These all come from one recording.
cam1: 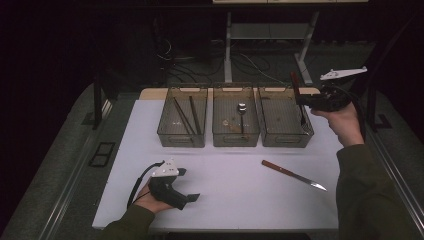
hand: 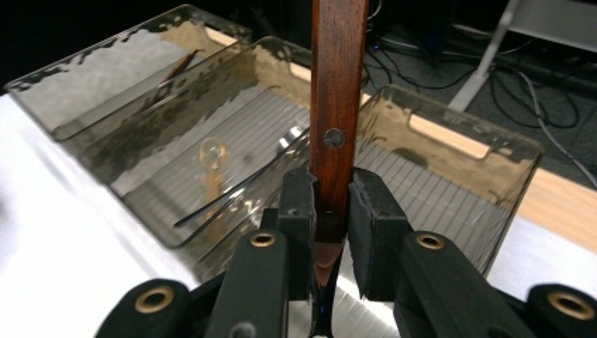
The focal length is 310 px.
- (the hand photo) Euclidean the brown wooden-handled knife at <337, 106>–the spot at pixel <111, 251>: 31 cm
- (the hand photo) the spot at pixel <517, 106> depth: 137 cm
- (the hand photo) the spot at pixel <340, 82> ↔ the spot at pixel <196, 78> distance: 33 cm
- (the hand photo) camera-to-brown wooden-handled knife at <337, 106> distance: 8 cm
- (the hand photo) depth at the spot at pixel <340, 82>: 8 cm
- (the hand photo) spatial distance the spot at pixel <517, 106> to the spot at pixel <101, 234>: 163 cm
